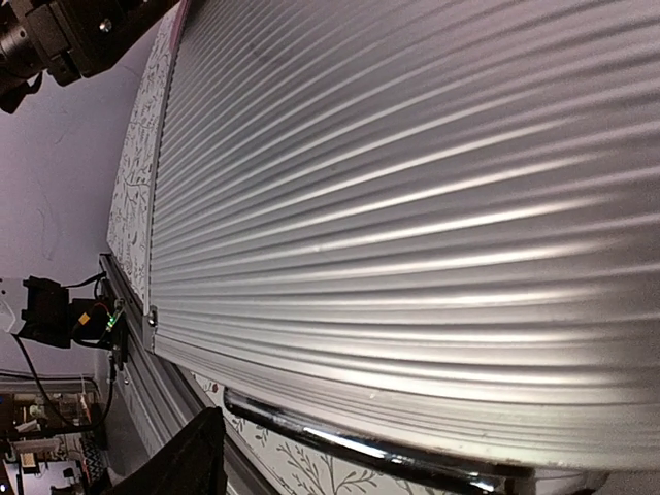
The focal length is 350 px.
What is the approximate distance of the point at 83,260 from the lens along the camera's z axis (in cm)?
58.5

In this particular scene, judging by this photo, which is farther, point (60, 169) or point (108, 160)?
point (108, 160)

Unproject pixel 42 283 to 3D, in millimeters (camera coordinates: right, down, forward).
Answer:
(-400, 52, 371)

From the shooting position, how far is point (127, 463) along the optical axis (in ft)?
1.380

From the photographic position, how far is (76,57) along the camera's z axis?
0.120 metres

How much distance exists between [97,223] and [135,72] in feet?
1.015

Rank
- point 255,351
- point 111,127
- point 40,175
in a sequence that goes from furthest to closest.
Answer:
point 111,127 → point 40,175 → point 255,351

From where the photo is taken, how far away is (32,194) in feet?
1.597

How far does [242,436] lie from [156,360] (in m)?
0.168

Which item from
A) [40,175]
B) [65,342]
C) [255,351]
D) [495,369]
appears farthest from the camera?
[40,175]

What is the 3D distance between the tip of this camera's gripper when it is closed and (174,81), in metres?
0.147

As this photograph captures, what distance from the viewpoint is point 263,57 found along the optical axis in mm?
79

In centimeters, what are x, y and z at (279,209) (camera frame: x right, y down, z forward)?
(-1.0, -0.7, 6.7)

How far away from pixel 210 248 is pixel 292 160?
0.126 ft

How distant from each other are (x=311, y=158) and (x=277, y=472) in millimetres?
168

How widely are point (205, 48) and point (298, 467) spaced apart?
187 mm

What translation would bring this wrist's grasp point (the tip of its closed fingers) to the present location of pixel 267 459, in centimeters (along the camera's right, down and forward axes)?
(-3.6, 6.3, 7.1)

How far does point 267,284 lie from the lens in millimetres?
70

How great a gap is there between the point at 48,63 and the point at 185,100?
90 mm

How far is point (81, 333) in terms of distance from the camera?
40.0cm

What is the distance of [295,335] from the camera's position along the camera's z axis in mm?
63

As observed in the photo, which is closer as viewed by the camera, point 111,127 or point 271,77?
point 271,77

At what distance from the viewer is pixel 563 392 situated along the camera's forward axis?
30mm

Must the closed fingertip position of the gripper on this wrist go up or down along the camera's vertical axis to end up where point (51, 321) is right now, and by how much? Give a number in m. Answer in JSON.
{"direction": "down", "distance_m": 0.050}

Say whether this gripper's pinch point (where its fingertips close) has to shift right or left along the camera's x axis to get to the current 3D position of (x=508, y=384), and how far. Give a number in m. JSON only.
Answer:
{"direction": "right", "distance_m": 0.019}

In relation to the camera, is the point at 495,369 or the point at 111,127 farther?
the point at 111,127

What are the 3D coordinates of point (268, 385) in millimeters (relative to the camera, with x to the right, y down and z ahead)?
(-13, 29, 68)
